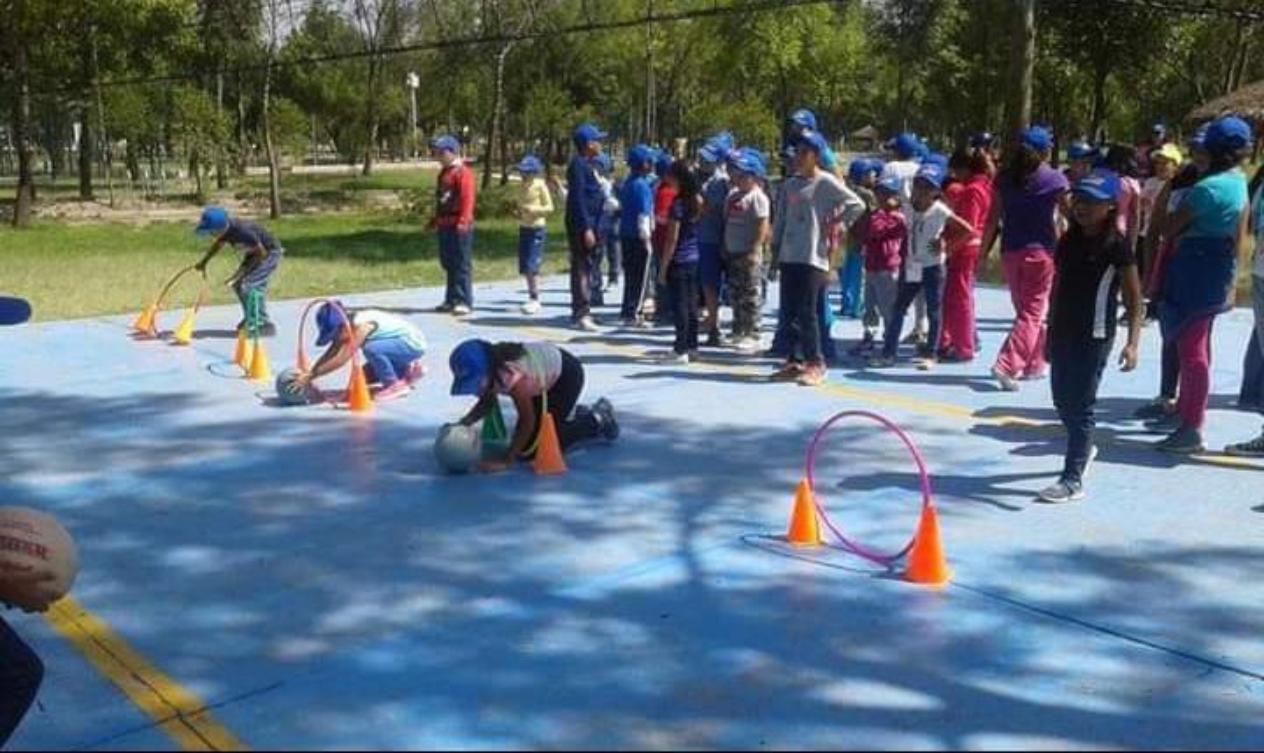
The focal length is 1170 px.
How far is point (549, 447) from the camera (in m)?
6.438
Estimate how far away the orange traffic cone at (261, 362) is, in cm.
912.5
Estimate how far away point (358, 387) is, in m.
8.016
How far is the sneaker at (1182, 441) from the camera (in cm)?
677.7
